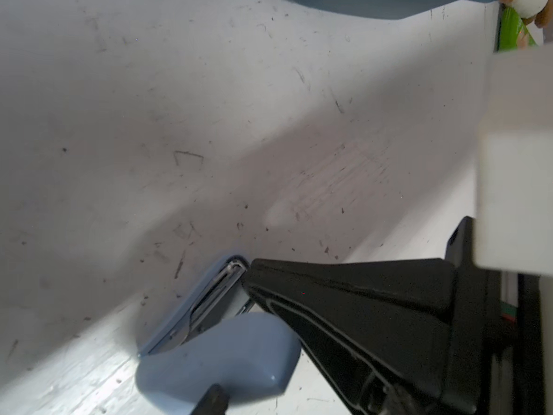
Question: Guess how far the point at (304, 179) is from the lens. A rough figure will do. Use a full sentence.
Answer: The range from the camera to the point at (304, 179) is 174 millimetres.

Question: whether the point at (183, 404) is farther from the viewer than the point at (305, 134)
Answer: no

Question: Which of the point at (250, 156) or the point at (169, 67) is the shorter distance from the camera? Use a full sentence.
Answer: Looking at the point at (250, 156) and the point at (169, 67), the camera sits closer to the point at (169, 67).

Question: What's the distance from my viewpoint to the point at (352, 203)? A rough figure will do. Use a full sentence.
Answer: The point at (352, 203) sits 197 millimetres from the camera.

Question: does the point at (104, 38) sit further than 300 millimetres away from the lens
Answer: no

